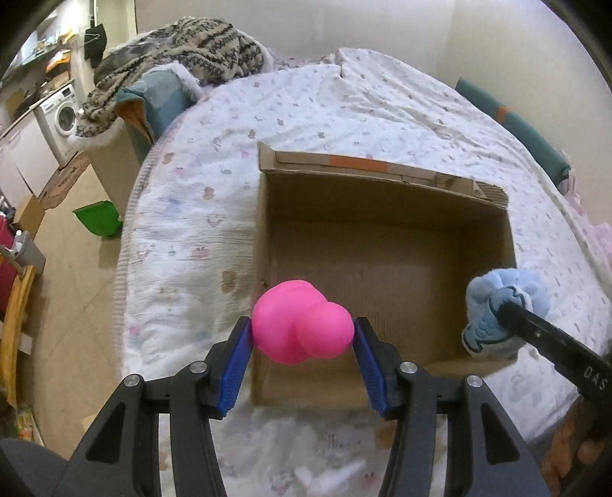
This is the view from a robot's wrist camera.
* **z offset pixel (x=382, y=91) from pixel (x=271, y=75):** 18.2 cm
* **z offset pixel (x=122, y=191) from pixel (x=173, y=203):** 33.7 cm
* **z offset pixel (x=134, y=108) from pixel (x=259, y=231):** 10.6 cm
